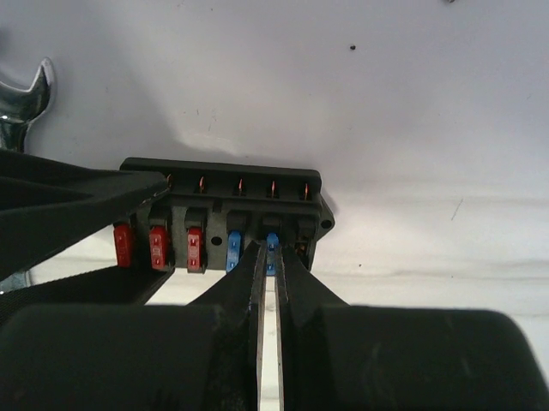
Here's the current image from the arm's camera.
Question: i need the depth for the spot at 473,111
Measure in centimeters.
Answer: Approximately 15.2 centimeters

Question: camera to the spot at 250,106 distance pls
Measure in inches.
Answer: Approximately 5.9 inches

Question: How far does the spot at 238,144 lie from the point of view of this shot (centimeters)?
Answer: Approximately 15.8 centimeters

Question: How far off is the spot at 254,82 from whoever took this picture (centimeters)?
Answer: Approximately 14.4 centimeters

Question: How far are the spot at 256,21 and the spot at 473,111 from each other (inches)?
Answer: Approximately 4.1 inches

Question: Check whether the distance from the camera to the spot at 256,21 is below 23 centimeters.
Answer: Yes

